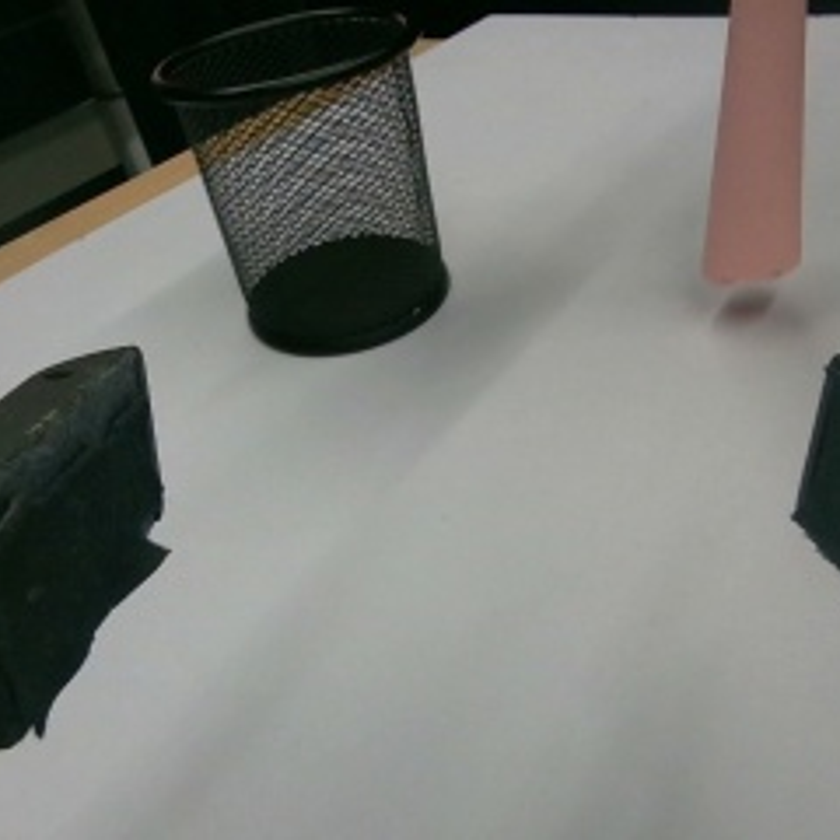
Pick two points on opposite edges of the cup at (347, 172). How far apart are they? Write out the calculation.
True size ≈ 7.3 cm
Endpoints: (217, 216), (420, 149)
Apparent size = √((420 - 217)² + (216 - 149)²) = 214 px
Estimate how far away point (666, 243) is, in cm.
31.1
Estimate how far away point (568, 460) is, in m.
0.23
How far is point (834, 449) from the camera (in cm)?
9.0
